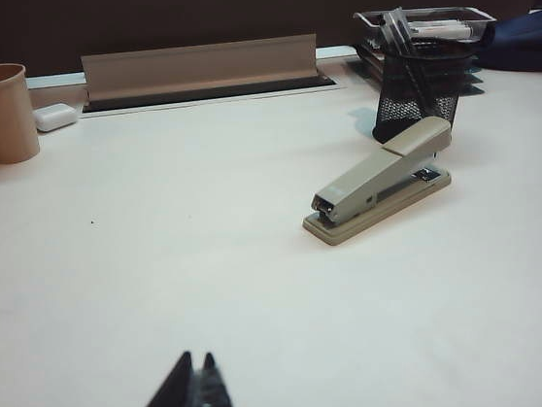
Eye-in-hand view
If the robot turned its wrist camera as little as possible so that the stapler at (x=396, y=177) ended up dead centre, would it turn left or right?
right
As a diptych made by cutting this image in two, which panel omits the stapler at (x=396, y=177), left or right?
left
